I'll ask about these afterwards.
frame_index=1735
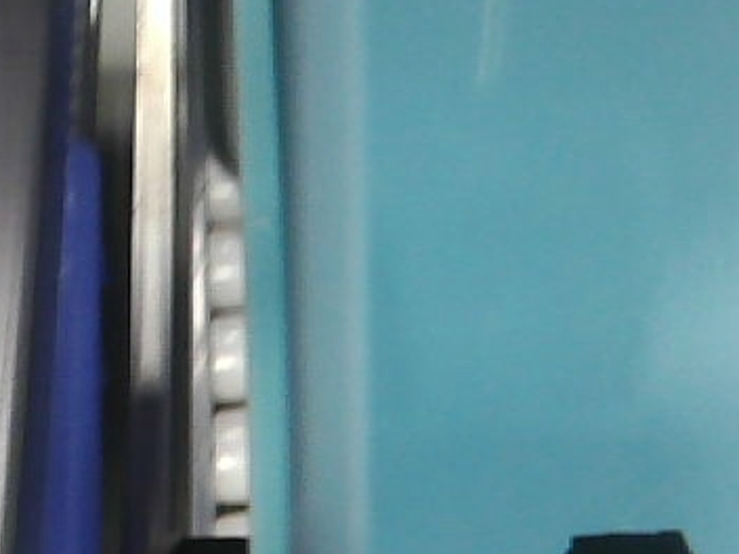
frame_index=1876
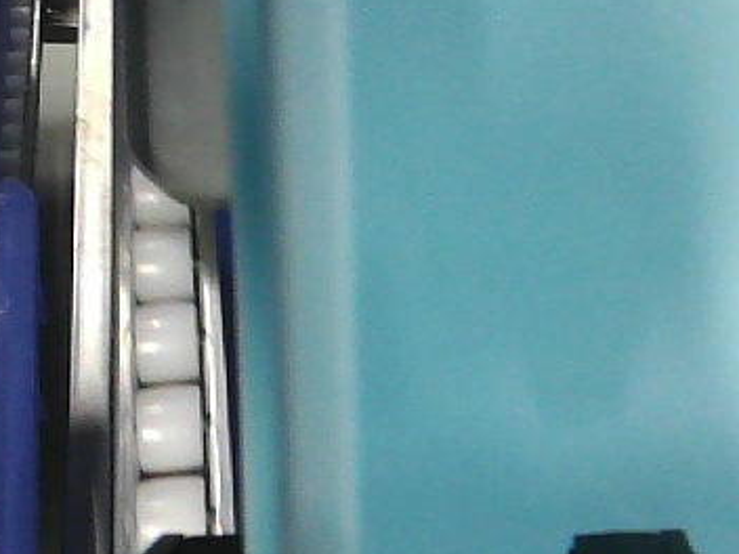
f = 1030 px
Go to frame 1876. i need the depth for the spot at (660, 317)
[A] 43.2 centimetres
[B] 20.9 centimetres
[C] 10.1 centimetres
B
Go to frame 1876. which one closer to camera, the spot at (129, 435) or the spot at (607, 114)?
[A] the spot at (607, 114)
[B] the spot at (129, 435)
A
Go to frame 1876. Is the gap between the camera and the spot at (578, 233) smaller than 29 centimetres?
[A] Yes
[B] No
A
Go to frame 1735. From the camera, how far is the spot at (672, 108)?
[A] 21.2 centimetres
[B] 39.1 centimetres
A
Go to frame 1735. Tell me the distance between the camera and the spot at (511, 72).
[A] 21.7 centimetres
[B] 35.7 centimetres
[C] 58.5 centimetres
A
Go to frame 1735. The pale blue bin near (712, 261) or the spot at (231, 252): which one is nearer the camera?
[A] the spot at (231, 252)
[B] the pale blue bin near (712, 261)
B
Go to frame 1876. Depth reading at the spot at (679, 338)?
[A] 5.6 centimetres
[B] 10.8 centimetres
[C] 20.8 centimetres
C
